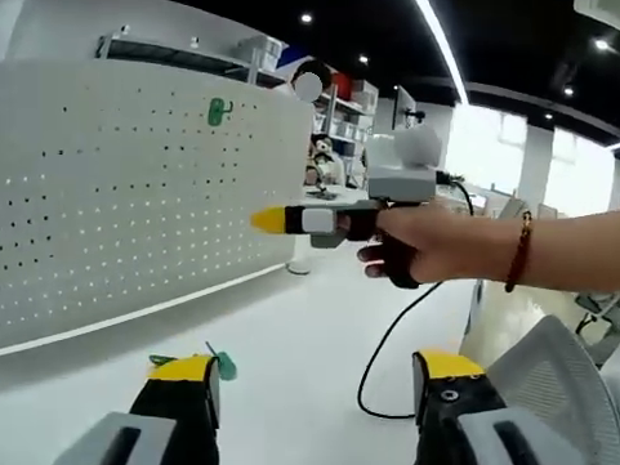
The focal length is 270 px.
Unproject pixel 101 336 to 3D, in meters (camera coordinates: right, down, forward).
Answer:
(-0.304, 0.153, 0.288)

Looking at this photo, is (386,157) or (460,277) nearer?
(460,277)

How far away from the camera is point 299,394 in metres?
0.289

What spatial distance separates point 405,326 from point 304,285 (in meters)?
0.222

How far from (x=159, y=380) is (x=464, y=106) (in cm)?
595.7

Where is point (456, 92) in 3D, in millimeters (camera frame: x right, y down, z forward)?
(2961, -2826, 4385)

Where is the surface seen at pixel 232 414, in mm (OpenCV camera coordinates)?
(-86, 201, 244)

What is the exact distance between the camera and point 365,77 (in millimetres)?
4578

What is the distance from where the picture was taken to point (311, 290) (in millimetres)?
544

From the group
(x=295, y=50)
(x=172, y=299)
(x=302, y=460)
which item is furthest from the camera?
(x=295, y=50)

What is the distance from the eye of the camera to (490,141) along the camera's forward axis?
14.018 feet

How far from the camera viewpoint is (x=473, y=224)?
7.81 inches

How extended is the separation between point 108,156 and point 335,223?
29.2 cm

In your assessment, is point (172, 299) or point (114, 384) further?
point (172, 299)

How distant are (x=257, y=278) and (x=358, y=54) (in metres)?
4.721

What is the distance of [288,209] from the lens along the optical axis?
261 millimetres

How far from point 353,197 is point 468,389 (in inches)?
65.11

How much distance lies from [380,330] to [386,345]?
0.140 feet

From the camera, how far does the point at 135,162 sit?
0.986ft

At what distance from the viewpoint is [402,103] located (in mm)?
1861

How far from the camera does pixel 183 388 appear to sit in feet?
0.254

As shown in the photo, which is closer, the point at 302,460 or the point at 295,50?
the point at 302,460

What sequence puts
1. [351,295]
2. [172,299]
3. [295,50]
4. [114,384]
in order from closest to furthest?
[114,384] < [172,299] < [351,295] < [295,50]
